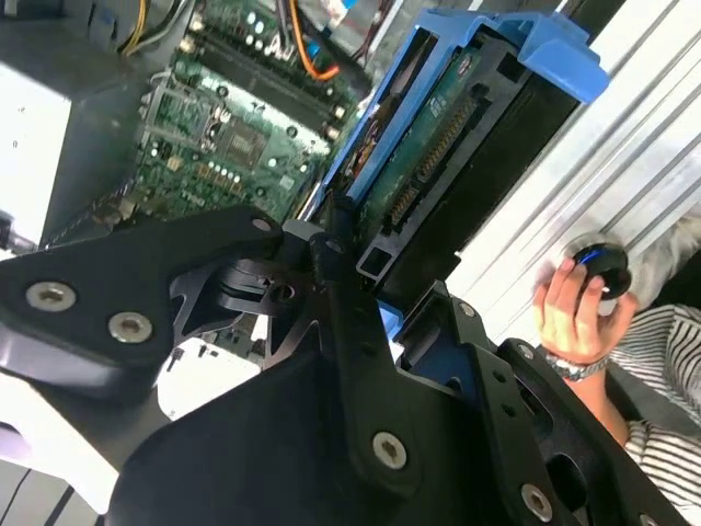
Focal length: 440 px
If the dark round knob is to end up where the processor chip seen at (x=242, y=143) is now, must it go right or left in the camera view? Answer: Left.
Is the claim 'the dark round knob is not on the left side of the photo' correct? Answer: Yes.
